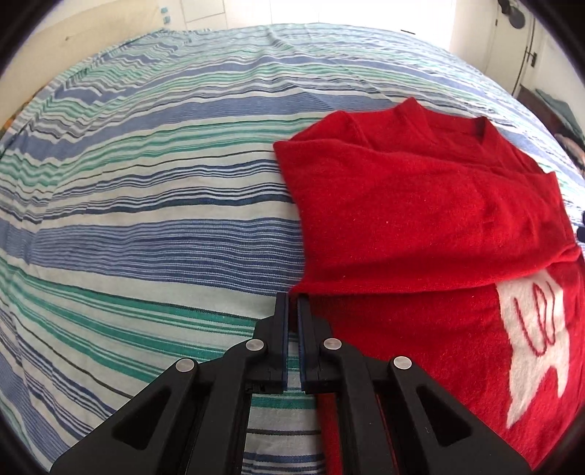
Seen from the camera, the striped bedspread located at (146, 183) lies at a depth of 17.0 centimetres.
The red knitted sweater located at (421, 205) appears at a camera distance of 12.2 centimetres.
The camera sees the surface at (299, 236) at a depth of 13.4 centimetres.
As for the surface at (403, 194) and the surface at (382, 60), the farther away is the surface at (382, 60).
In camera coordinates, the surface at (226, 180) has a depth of 16.4 centimetres.
